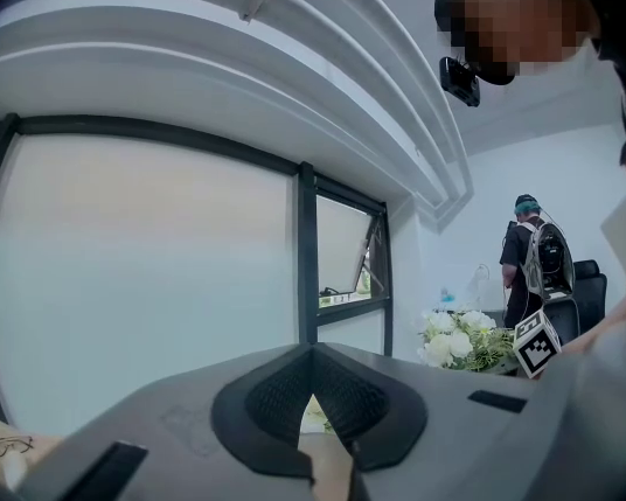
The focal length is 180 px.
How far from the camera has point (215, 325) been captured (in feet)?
2.12

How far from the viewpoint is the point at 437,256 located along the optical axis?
1.83m

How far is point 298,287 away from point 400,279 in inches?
37.29

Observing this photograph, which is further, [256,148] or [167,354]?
[256,148]

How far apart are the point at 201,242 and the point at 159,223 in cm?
18.5

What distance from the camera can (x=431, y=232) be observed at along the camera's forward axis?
68.80 inches

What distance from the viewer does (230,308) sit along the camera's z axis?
0.70 metres

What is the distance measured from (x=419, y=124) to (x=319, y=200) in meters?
0.81

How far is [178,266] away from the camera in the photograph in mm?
582

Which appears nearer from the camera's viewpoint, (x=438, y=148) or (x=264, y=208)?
(x=264, y=208)

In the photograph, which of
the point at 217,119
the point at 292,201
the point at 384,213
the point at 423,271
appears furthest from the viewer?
the point at 384,213

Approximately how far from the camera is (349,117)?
0.86 meters

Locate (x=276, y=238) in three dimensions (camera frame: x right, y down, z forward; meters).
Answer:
(-0.187, -0.061, 0.889)

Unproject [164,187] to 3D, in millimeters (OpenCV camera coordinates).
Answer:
(-599, -263, 566)

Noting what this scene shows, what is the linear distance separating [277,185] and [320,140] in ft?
1.06

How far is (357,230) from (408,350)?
1.11 m

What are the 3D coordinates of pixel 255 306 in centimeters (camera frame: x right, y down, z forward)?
(-26.7, 26.0, 77.0)

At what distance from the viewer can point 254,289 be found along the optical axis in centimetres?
78.0

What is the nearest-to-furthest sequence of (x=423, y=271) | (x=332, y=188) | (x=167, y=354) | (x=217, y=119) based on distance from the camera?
(x=167, y=354)
(x=217, y=119)
(x=332, y=188)
(x=423, y=271)

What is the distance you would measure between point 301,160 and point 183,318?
37.66 inches

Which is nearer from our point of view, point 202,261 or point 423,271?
point 202,261

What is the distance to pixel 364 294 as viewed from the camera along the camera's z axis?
1.56 m

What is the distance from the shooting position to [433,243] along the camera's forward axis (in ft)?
5.81
